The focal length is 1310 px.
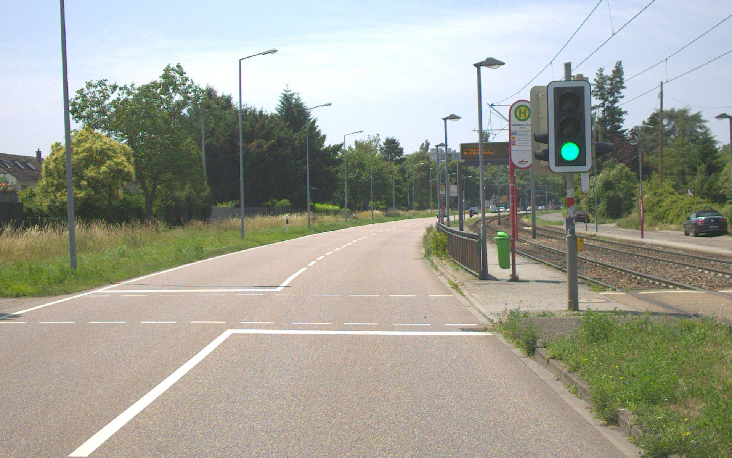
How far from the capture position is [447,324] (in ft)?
58.4

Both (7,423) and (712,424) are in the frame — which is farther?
(7,423)

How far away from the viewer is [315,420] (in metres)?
9.49

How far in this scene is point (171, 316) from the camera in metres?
18.7

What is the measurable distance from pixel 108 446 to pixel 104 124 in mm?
69648

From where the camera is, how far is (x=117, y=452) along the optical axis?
8243mm

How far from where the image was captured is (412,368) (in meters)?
12.8

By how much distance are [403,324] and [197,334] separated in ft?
10.2

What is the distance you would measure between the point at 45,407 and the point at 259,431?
2008 millimetres

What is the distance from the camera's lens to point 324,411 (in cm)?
991

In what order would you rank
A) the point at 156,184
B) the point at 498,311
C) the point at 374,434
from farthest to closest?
the point at 156,184, the point at 498,311, the point at 374,434

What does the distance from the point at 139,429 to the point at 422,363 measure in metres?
4.59

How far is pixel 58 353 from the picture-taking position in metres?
14.0

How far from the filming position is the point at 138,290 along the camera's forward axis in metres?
24.9

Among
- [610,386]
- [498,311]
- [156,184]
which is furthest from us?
[156,184]

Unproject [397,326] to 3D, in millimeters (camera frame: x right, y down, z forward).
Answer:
(448, 1362, 17501)

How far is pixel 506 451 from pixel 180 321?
1029cm

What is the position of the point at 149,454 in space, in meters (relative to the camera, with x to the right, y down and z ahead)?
(-1.32, 1.41, 8.06)

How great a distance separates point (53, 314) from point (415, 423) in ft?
36.2

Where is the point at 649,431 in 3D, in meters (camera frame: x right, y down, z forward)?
(1.83, 1.32, 8.38)

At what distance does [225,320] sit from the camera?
18079mm

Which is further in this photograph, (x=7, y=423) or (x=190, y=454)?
(x=7, y=423)
